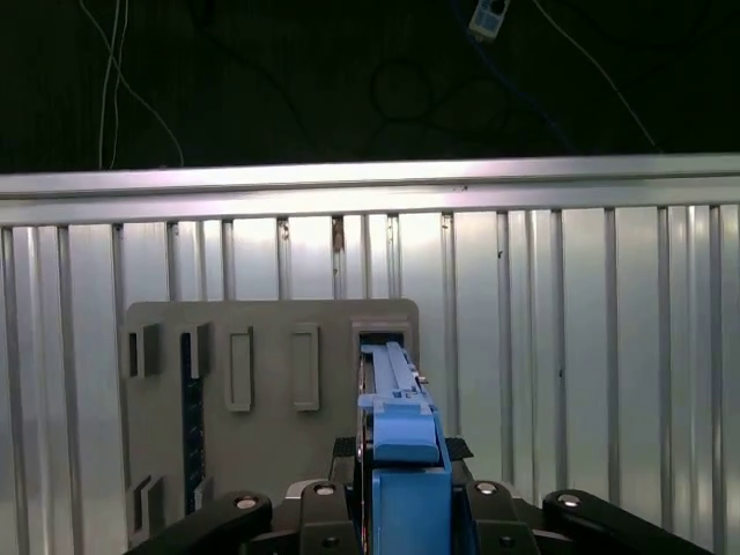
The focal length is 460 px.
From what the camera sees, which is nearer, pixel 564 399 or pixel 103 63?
pixel 564 399

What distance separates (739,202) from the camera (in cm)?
33.7

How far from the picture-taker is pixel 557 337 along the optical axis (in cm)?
33.8

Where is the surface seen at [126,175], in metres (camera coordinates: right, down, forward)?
(-0.174, -0.078, 0.330)

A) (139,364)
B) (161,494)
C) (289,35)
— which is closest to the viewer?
(139,364)

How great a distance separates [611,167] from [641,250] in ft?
0.214

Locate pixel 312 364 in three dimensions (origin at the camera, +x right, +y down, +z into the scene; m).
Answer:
(-0.038, 0.057, 0.319)

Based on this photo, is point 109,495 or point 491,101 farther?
point 491,101

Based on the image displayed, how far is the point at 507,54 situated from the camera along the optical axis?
3.780 ft

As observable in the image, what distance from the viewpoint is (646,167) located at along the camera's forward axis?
1.090 feet

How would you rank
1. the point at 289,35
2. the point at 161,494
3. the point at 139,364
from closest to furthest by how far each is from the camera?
the point at 139,364
the point at 161,494
the point at 289,35

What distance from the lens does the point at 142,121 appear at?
3.796ft

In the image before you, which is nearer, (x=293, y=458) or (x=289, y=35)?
(x=293, y=458)

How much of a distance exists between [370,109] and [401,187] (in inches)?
35.16

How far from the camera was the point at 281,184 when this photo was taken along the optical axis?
332mm

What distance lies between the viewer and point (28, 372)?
0.332 metres

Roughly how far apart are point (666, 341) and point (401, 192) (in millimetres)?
226

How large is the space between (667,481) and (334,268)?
296 millimetres

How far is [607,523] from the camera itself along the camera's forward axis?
0.334 feet

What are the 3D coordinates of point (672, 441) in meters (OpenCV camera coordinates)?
(0.227, 0.118, 0.338)

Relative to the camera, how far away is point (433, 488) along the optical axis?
12.0cm

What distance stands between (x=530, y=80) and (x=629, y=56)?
26.7cm

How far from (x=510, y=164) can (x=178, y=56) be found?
111.5 centimetres
